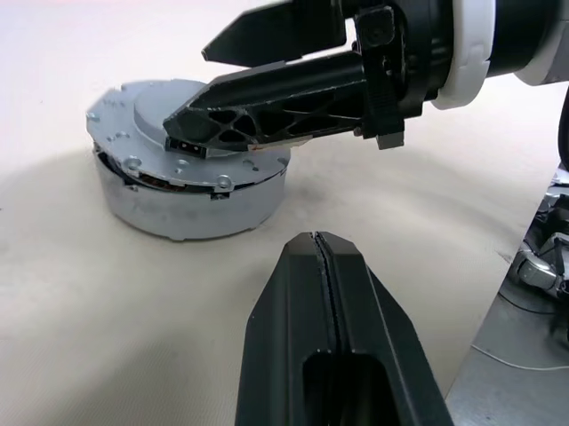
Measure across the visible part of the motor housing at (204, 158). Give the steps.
True span ≈ 8.3 cm
Opposite edges: (95, 164), (290, 154)
Span in pixels = √((290 - 95)² + (164 - 154)²) = 195 px
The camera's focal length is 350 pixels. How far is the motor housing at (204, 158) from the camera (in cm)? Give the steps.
Depth = focal length × true span / span in pixels = 350 × 8.3 / 195 = 14.9 cm
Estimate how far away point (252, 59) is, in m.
0.168
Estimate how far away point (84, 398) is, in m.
0.102
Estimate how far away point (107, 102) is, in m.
0.152
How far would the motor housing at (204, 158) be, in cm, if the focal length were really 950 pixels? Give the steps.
Depth = focal length × true span / span in pixels = 950 × 8.3 / 195 = 40.4 cm
